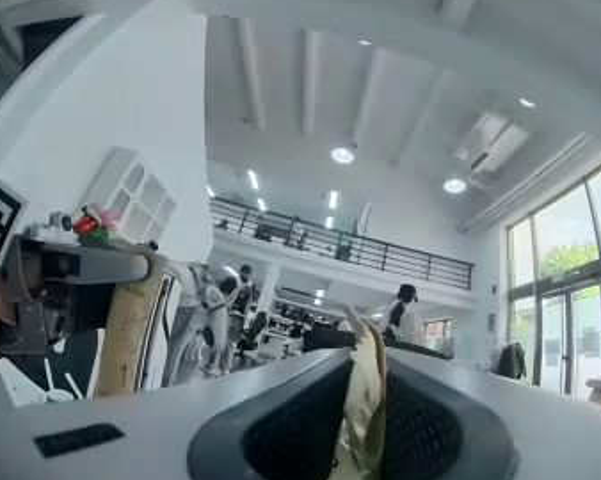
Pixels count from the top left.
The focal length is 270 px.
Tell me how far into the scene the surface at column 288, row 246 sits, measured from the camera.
708 cm.

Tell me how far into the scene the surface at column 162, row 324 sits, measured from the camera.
125 cm.

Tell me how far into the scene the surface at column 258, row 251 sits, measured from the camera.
681 cm.

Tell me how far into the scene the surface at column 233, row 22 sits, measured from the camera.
471 cm.

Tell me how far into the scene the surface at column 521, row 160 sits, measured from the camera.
441 cm.

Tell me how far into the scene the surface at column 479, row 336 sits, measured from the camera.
541 cm.

